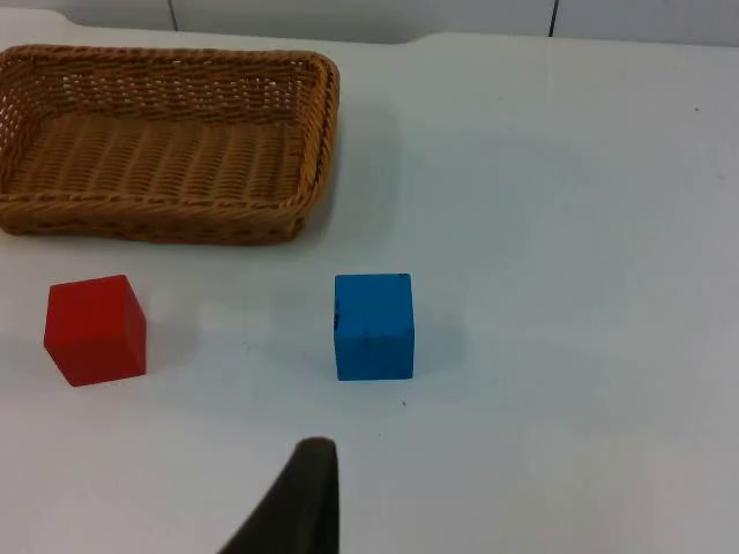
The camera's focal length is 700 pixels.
* **camera depth of the surface at x=633, y=434:** 0.43 m
* **measured depth of the surface at x=57, y=134:** 0.61 m
* **range the surface at x=173, y=147 to the surface at x=365, y=525:** 0.37 m
* **sensor-to-surface at x=734, y=483 distance:** 0.41 m
* **d(the surface at x=57, y=134, the surface at x=326, y=94):** 0.24 m
